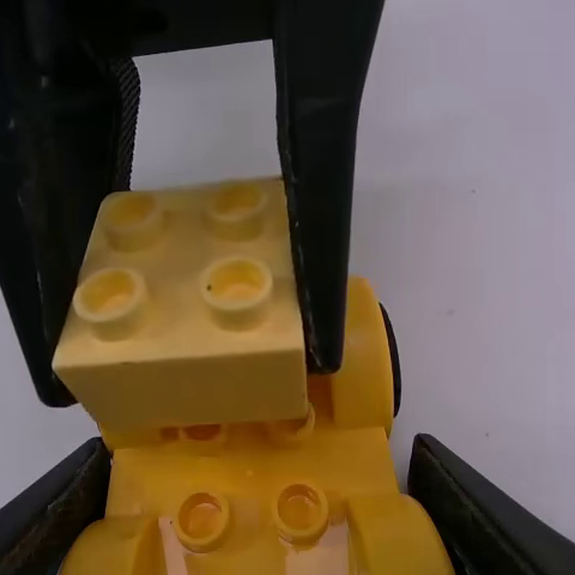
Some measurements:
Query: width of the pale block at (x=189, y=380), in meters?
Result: about 0.032 m
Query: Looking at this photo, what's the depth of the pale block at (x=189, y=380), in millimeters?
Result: about 64 mm
